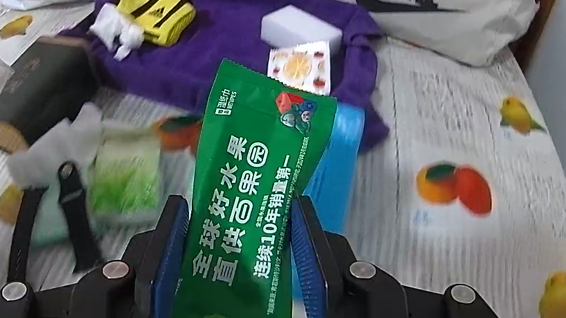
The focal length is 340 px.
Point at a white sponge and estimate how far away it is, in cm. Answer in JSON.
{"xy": [286, 26], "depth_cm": 36.5}
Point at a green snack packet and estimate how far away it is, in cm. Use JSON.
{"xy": [264, 132], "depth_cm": 13.8}
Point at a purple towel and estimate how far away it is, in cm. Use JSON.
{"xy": [177, 74], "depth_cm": 31.1}
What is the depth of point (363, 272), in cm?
7.4
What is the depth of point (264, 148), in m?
0.134
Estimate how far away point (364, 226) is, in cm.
24.2
